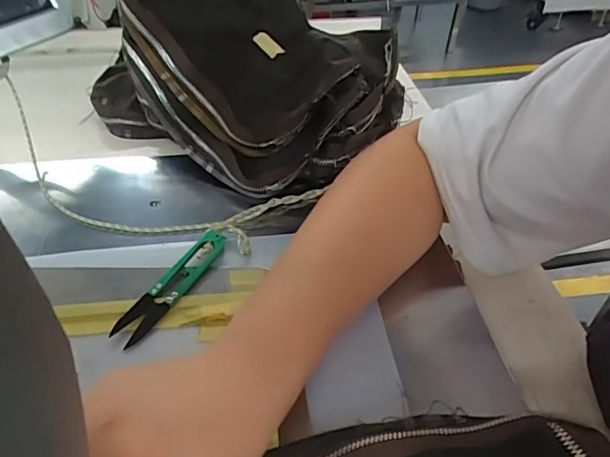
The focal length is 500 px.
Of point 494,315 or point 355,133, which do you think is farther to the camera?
point 355,133

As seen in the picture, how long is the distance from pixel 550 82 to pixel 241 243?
224 mm

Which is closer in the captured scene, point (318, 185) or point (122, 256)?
point (122, 256)

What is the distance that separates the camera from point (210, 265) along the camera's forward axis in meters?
0.362

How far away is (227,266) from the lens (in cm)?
36.3

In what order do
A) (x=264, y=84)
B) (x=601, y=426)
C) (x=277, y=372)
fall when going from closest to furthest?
(x=277, y=372)
(x=601, y=426)
(x=264, y=84)

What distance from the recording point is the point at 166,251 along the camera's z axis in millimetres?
375

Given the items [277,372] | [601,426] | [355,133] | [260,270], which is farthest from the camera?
[355,133]

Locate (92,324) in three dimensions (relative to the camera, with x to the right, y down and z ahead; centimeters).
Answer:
(-14.1, 6.4, 32.3)

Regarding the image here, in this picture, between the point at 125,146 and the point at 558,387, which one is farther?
the point at 125,146

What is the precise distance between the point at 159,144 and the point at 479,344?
13.61 inches

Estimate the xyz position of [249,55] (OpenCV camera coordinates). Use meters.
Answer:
(-0.054, -0.169, 0.486)

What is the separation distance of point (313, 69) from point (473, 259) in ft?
0.700

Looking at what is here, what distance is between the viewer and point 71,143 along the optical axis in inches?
20.99

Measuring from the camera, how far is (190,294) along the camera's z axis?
1.121 feet

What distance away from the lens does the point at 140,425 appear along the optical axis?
0.207 metres

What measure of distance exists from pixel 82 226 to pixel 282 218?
16.3 centimetres

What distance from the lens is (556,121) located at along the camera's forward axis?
10.98 inches

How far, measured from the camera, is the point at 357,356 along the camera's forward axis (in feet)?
1.000

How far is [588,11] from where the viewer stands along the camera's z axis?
7.885ft

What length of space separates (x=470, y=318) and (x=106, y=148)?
1.276ft

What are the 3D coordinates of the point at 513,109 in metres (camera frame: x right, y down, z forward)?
(0.121, -0.070, 0.302)

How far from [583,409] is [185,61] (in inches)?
16.10
